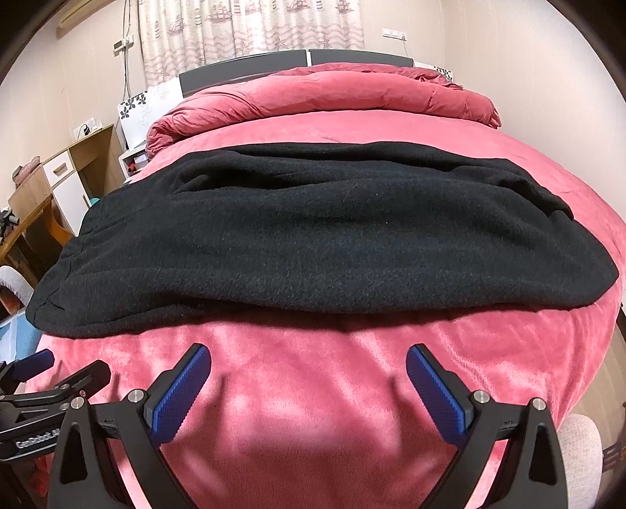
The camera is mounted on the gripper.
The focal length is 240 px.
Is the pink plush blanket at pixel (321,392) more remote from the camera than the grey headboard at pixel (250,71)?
no
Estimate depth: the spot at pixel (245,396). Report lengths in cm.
12.9cm
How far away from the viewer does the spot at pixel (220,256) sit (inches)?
8.0in
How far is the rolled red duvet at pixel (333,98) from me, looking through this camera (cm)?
70.2cm
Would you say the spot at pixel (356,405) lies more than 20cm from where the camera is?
no
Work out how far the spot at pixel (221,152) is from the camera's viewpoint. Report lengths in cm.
30.0cm
